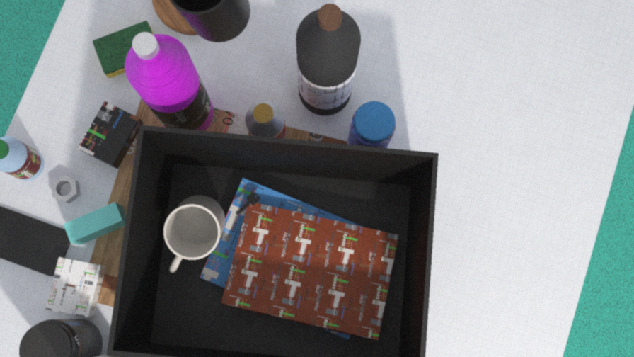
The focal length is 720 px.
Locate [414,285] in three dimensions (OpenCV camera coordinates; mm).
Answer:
(138, 151, 1019)

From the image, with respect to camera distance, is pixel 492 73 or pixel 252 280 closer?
pixel 252 280

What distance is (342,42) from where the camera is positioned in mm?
933

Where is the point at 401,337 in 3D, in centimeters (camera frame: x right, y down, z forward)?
(13.0, 24.4, 110.3)

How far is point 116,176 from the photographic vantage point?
116.7 centimetres

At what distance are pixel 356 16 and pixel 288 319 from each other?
0.522 m

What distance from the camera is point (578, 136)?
3.899 ft

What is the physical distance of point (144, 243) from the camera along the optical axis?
40.20 inches

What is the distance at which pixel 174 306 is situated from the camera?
1128 millimetres

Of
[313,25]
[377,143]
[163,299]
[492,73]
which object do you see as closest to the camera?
[313,25]

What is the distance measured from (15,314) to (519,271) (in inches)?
31.41

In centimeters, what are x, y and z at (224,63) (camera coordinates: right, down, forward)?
(-15.5, -19.3, 120.6)

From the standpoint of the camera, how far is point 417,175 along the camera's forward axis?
3.542 feet

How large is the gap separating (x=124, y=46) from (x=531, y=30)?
684 mm

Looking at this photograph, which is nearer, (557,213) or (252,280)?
(252,280)

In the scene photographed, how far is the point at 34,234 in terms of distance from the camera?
114.2cm

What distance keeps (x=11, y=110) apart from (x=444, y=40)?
1374 millimetres

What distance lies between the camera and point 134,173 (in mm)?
945

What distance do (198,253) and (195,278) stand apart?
0.370 ft

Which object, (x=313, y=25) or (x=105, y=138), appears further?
(x=105, y=138)

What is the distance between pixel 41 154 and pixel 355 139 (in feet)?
1.703

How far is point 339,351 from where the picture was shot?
111.8cm

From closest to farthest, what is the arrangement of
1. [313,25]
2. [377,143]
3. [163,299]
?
[313,25] → [377,143] → [163,299]
